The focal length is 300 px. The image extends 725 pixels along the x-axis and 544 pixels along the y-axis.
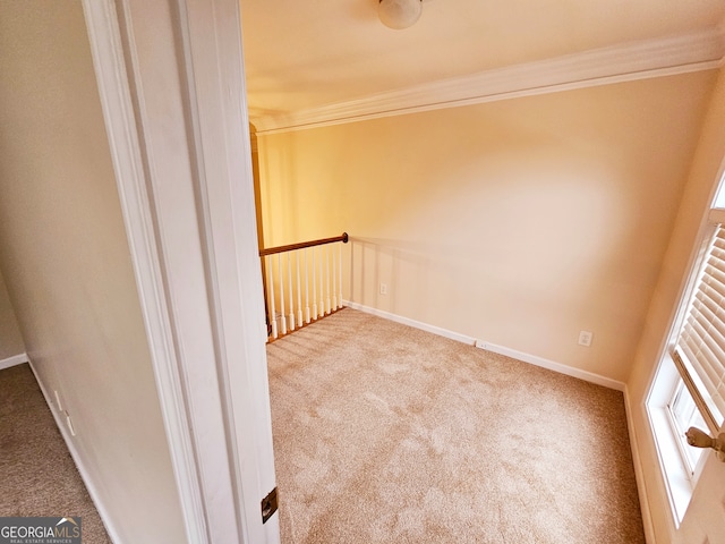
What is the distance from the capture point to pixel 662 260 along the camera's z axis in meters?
1.93

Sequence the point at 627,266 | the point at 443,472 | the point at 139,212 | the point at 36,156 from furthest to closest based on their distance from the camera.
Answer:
1. the point at 627,266
2. the point at 443,472
3. the point at 36,156
4. the point at 139,212

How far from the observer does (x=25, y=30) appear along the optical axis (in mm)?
572

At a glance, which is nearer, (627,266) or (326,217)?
(627,266)

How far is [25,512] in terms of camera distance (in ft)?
4.43

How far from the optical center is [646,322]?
2.02 metres

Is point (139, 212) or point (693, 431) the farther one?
point (693, 431)

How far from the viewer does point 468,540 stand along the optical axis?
1275 mm

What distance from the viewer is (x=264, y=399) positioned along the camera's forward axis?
0.55 metres

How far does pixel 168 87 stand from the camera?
340 millimetres

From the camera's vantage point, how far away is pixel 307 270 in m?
3.20

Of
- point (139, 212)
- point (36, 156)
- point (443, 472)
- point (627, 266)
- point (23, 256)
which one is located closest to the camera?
point (139, 212)

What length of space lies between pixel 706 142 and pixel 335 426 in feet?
8.54

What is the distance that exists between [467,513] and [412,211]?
89.8 inches

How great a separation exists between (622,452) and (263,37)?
10.3 ft

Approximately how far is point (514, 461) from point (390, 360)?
113 cm

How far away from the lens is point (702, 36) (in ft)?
5.18

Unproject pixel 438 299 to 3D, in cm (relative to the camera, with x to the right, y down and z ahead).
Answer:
(75, 27, 295)

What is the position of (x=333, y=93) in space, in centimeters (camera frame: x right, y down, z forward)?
(-27, -164, 276)

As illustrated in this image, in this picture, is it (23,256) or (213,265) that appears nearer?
(213,265)

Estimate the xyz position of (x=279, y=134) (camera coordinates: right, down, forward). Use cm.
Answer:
(-103, -170, 372)

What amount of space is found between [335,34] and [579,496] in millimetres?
2739

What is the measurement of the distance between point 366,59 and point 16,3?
1.85 metres
